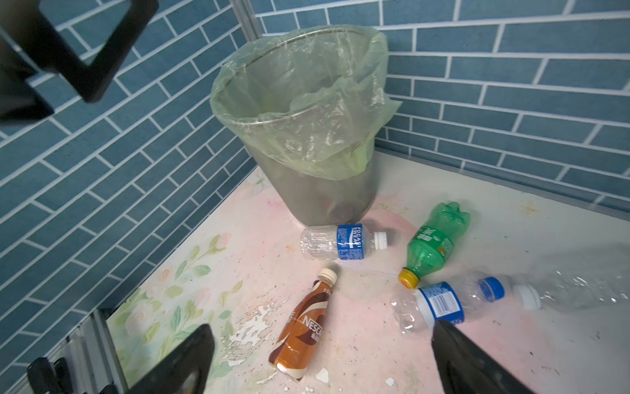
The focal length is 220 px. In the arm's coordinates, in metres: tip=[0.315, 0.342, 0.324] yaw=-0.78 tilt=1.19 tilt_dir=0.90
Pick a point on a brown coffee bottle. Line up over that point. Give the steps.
Brown coffee bottle: pixel (303, 327)
Where the gripper would land: (375, 386)
Offset right in the image: about -0.094 m
Offset up in the image: about 0.067 m
Image right, in the arm's axes = (cos(yaw), sin(yaw)) = (cos(-0.78), sin(-0.78)) = (0.711, -0.703)
Image up, in the arm's axes = (-sin(yaw), cos(yaw)) = (0.703, 0.711)
Move = offset right * image right + offset up * image up = -0.094 * (0.711, -0.703) + 0.067 * (0.703, 0.711) = (-0.020, 0.114) m
Goal = tip + move = (0.315, 0.342) + (-0.020, 0.114) = (0.295, 0.456) m
Length of the move = sqrt((-0.020)^2 + 0.114^2) = 0.116 m
Lined up before the move (within 0.02 m)? 0.116 >= 0.02, so no
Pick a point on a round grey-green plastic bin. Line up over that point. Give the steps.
Round grey-green plastic bin: pixel (299, 102)
Where the gripper would land: (375, 386)
Offset right in the image: about -0.026 m
Offset up in the image: about 0.231 m
Image right, in the arm's axes = (cos(yaw), sin(yaw)) = (cos(-0.78), sin(-0.78)) = (0.711, -0.703)
Image up, in the arm's axes = (-sin(yaw), cos(yaw)) = (0.703, 0.711)
Move = offset right * image right + offset up * image up = -0.026 * (0.711, -0.703) + 0.231 * (0.703, 0.711) = (0.144, 0.183) m
Goal = tip + move = (0.315, 0.342) + (0.144, 0.183) = (0.459, 0.525) m
Length of the move = sqrt(0.144^2 + 0.183^2) = 0.233 m
Lined up before the move (within 0.02 m)? 0.233 >= 0.02, so no
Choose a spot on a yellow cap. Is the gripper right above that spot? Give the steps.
Yellow cap: pixel (408, 278)
Where the gripper would land: (375, 386)
Offset right in the image: about 0.076 m
Offset up in the image: about 0.124 m
Image right, in the arm's axes = (cos(yaw), sin(yaw)) = (cos(-0.78), sin(-0.78)) = (0.711, -0.703)
Image up, in the arm's axes = (-sin(yaw), cos(yaw)) = (0.703, 0.711)
Move = offset right * image right + offset up * image up = 0.076 * (0.711, -0.703) + 0.124 * (0.703, 0.711) = (0.141, 0.035) m
Goal = tip + move = (0.315, 0.342) + (0.141, 0.035) = (0.456, 0.377) m
Length of the move = sqrt(0.141^2 + 0.035^2) = 0.145 m
Lined up (within 0.02 m)? 0.145 >= 0.02, so no
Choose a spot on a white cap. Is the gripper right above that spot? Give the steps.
White cap: pixel (528, 297)
Where the gripper would land: (375, 386)
Offset right in the image: about 0.227 m
Offset up in the image: about 0.087 m
Image right, in the arm's axes = (cos(yaw), sin(yaw)) = (cos(-0.78), sin(-0.78)) = (0.711, -0.703)
Image up, in the arm's axes = (-sin(yaw), cos(yaw)) = (0.703, 0.711)
Move = offset right * image right + offset up * image up = 0.227 * (0.711, -0.703) + 0.087 * (0.703, 0.711) = (0.223, -0.098) m
Goal = tip + move = (0.315, 0.342) + (0.223, -0.098) = (0.538, 0.244) m
Length of the move = sqrt(0.223^2 + (-0.098)^2) = 0.244 m
Lined up (within 0.02 m)? 0.244 >= 0.02, so no
